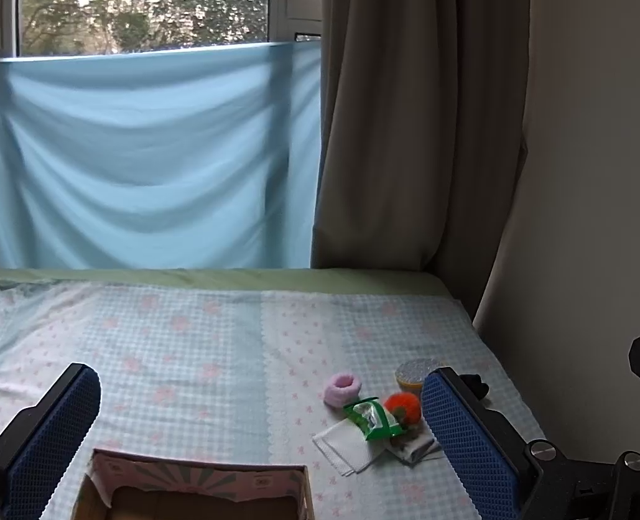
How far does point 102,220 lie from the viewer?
1073 mm

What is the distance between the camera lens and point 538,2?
28.47 inches

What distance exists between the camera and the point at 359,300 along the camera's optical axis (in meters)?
1.052

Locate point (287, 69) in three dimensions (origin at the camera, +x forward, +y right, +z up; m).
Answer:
(1.010, -0.080, 0.550)

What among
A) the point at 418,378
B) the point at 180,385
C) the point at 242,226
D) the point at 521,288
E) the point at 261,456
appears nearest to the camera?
the point at 261,456

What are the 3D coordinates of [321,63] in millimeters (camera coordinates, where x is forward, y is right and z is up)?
(924, 18, 517)

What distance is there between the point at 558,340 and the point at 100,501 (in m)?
0.973

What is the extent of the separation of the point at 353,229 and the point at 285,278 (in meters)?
0.236

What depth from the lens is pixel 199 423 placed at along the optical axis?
634mm

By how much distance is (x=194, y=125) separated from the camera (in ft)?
3.359

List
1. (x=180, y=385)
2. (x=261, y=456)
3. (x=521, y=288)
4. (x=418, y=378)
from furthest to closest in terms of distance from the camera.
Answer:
1. (x=521, y=288)
2. (x=418, y=378)
3. (x=180, y=385)
4. (x=261, y=456)

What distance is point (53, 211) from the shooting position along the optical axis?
1024mm

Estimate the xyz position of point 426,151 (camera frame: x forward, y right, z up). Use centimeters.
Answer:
(91.7, 27.5, 27.0)

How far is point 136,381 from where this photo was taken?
2.267 feet

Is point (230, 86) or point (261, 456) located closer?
point (261, 456)

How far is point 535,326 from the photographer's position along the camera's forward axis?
0.869 metres

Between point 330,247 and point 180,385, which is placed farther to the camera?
point 330,247

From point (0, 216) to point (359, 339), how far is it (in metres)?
1.240

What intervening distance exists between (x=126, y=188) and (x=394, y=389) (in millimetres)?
940

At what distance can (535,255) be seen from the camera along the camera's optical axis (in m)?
0.885

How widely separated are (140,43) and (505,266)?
1.279 metres

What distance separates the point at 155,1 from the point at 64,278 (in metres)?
0.912

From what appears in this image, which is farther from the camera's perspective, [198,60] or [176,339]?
[198,60]
